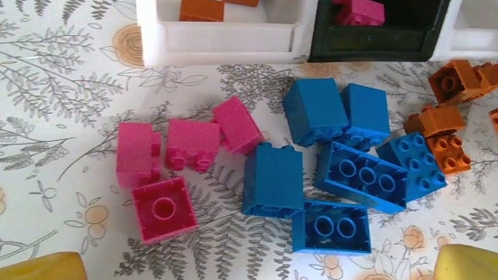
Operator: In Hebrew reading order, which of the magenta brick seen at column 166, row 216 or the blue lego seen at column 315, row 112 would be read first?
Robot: The blue lego
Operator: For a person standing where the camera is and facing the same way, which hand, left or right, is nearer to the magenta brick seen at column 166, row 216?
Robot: Left
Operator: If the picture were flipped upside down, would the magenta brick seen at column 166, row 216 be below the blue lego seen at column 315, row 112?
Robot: No
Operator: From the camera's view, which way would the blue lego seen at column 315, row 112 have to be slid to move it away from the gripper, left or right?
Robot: Right
